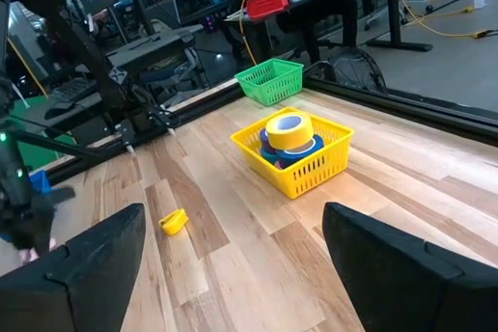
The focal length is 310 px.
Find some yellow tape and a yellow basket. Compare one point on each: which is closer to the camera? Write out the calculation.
Yellow tape: pixel (288, 126), depth ~ 42.9 cm
Yellow basket: pixel (294, 179), depth ~ 38.3 cm
Comparison: 38.3 < 42.9
Answer: yellow basket
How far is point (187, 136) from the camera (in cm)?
71.0
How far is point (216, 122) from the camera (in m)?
0.722
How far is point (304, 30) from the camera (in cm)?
261.6
